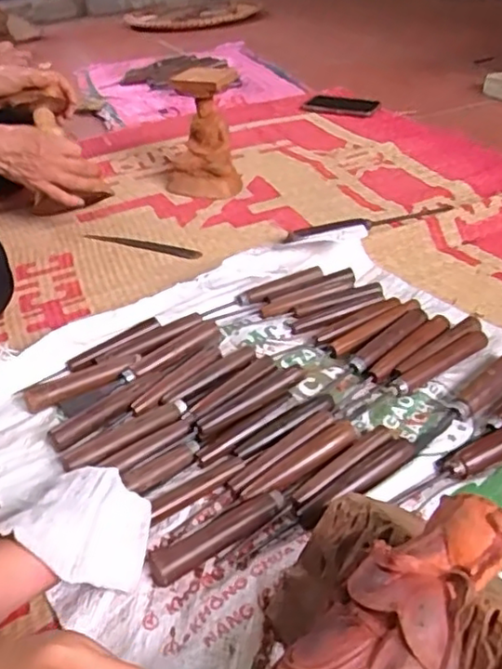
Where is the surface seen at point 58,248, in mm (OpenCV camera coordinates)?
(-272, -122, 907)

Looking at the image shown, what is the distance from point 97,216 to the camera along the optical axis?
3.186 ft

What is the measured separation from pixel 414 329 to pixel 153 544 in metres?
0.32

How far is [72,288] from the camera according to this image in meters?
0.81

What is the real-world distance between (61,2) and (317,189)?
2.07 metres

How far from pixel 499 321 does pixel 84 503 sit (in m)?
0.44

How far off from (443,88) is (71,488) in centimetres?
139.1

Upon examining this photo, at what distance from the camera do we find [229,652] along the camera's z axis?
394mm

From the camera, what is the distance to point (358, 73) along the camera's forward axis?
1630mm

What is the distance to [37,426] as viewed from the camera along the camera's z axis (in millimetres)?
603

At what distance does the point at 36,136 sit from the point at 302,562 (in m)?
0.67

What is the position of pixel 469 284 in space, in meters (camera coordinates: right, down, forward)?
(0.253, -0.057, 0.721)

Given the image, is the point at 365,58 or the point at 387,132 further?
the point at 365,58

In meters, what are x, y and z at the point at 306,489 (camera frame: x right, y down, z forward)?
(0.043, 0.120, 0.493)

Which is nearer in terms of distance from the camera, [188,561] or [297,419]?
[188,561]

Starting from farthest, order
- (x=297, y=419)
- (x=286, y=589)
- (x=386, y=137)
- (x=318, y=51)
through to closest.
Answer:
(x=318, y=51) > (x=386, y=137) > (x=297, y=419) > (x=286, y=589)

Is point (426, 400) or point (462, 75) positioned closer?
point (426, 400)

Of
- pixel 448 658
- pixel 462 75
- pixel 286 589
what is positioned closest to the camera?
pixel 448 658

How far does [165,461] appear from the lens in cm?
53.2

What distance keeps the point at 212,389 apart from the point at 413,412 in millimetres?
184

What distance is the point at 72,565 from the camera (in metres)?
0.42

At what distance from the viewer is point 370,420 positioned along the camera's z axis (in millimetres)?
549

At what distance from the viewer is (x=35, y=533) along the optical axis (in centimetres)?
42.1
